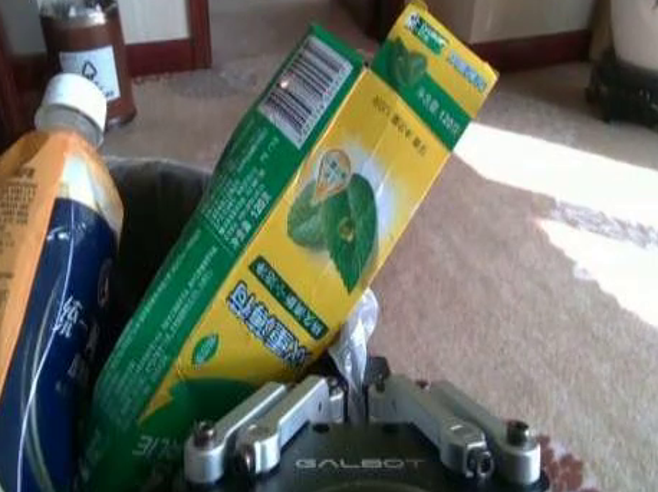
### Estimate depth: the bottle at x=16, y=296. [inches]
6.6

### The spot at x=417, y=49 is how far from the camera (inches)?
6.9

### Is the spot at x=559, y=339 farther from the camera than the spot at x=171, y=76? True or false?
False.

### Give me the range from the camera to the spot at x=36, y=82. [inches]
52.4

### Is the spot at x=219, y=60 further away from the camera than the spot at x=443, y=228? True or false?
True.

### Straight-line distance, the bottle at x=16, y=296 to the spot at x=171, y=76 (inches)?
67.3

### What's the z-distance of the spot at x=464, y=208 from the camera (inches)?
44.0

